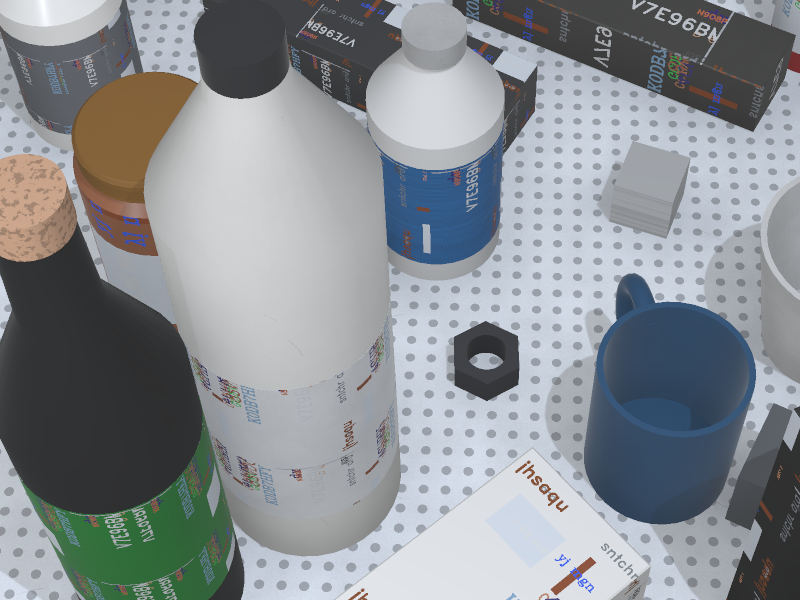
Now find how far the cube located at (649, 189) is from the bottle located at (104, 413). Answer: 36.8 cm
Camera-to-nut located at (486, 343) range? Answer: 81.0 cm
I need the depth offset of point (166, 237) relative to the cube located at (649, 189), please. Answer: -26.0 cm
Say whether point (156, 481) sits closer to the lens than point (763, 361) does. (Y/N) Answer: Y
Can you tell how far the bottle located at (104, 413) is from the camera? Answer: 56.6 cm
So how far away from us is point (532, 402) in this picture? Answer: 80.1 cm
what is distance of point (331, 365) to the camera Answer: 62.4 cm
